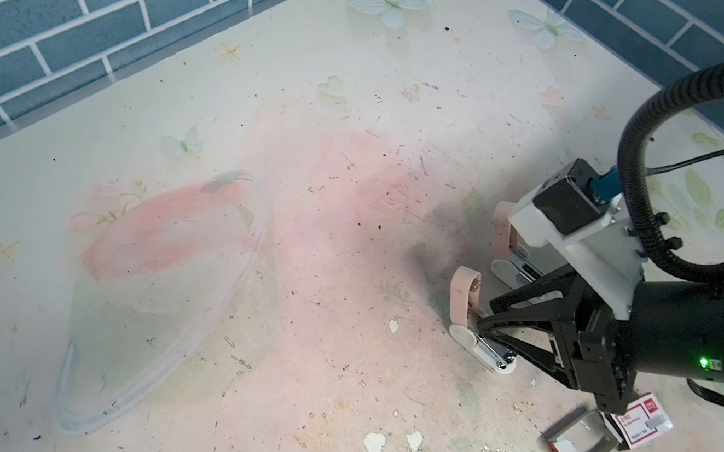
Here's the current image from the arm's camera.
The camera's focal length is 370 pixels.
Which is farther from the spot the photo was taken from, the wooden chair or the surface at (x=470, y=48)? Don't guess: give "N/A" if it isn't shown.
N/A
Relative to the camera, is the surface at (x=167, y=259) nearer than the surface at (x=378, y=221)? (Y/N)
Y
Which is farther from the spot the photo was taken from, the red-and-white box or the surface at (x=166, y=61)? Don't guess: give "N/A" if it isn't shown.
the surface at (x=166, y=61)
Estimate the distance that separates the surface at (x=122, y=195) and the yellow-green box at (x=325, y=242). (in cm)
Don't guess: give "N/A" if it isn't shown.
N/A
